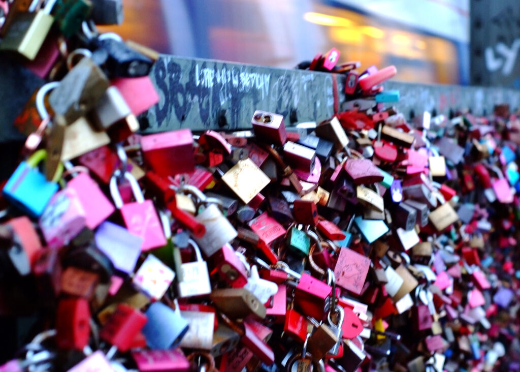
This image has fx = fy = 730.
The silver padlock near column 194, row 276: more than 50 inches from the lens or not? No.
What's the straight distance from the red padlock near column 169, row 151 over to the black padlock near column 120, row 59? 3.7 inches.
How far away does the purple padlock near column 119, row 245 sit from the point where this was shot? 23.5 inches.
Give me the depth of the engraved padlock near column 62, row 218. 22.6 inches.
